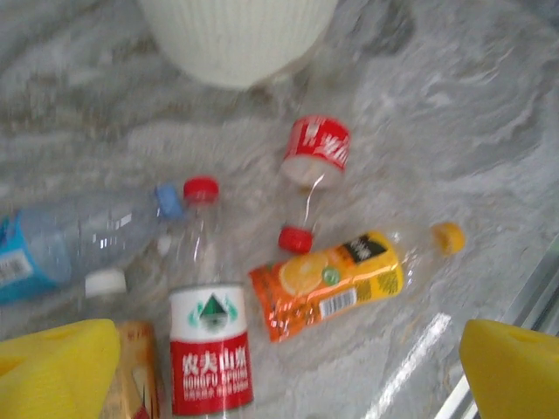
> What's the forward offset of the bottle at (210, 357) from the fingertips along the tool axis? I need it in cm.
10.9
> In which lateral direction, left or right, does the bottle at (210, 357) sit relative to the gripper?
left
